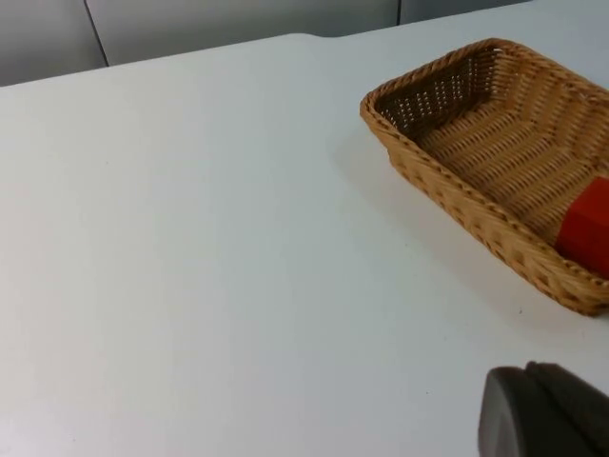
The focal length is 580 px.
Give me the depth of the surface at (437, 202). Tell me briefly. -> That's 54.5 cm.
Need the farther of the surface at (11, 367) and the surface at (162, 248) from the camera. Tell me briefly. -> The surface at (162, 248), I'd say.
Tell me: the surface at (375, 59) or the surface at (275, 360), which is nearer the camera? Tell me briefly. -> The surface at (275, 360).
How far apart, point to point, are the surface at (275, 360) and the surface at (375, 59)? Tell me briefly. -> About 43.0 cm apart.
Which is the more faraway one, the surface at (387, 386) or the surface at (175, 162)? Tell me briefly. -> That's the surface at (175, 162).
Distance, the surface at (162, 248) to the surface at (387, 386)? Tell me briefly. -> approx 24.0 cm
